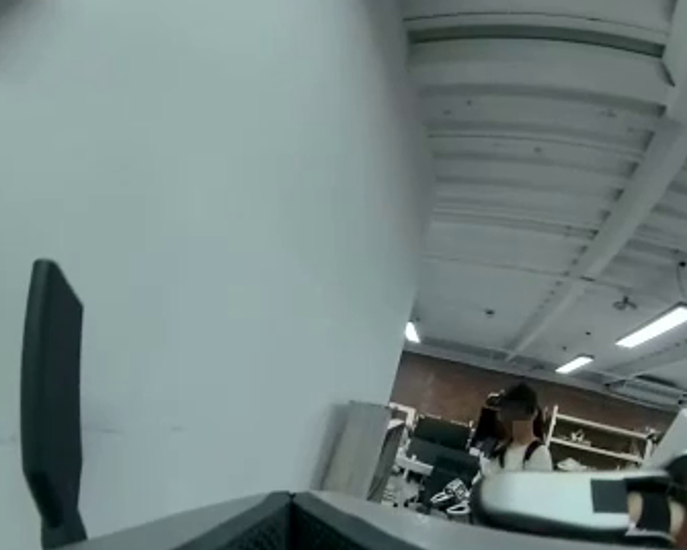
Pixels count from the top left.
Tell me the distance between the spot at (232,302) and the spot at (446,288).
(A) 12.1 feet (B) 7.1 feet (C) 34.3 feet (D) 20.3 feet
(A) 12.1 feet
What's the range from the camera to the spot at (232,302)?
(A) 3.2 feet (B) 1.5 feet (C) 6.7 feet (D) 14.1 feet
(B) 1.5 feet
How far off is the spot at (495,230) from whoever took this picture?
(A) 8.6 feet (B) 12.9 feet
(A) 8.6 feet
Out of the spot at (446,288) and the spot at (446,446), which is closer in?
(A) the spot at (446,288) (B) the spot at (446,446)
(B) the spot at (446,446)
